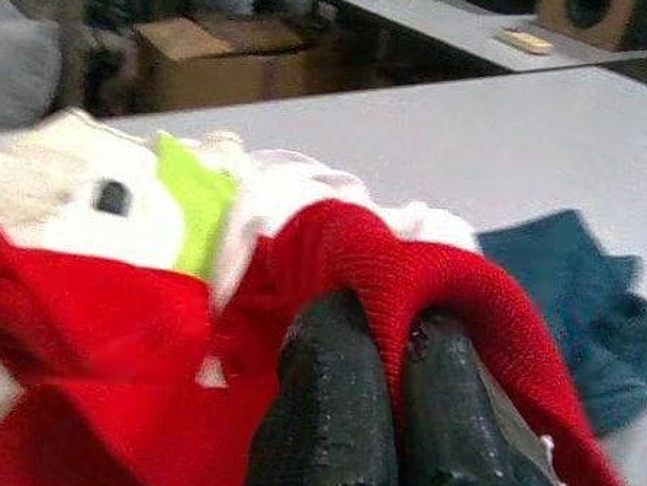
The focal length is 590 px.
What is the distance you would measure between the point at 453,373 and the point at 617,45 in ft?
4.300

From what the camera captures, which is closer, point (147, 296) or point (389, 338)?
point (389, 338)

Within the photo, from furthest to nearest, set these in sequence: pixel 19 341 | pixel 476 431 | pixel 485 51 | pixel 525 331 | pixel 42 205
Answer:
1. pixel 485 51
2. pixel 42 205
3. pixel 19 341
4. pixel 525 331
5. pixel 476 431

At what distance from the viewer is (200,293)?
320 mm

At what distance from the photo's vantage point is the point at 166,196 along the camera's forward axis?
427 millimetres

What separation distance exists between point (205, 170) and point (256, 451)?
426 millimetres

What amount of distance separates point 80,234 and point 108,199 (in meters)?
0.043

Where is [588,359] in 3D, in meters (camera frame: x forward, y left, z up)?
(0.322, -0.148, -0.065)

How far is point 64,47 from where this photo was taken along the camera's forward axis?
1228 mm

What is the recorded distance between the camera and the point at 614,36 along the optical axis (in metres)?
1.174

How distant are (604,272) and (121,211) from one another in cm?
30.9

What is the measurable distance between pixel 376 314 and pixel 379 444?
2.0 cm

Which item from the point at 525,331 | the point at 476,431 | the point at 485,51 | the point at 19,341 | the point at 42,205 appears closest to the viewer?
the point at 476,431

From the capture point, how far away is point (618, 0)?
1.153 meters

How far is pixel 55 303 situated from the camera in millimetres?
280

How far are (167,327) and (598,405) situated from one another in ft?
0.761

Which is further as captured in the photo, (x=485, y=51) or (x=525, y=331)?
(x=485, y=51)

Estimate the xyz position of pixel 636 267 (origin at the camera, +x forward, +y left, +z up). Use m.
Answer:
(0.390, -0.210, -0.017)

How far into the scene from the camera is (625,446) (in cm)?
36.2

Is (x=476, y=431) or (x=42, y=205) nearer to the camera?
(x=476, y=431)

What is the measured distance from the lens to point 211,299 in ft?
1.048

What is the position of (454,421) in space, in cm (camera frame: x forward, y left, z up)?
(6.1, -1.4, -1.9)

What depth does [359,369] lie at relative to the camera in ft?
0.219
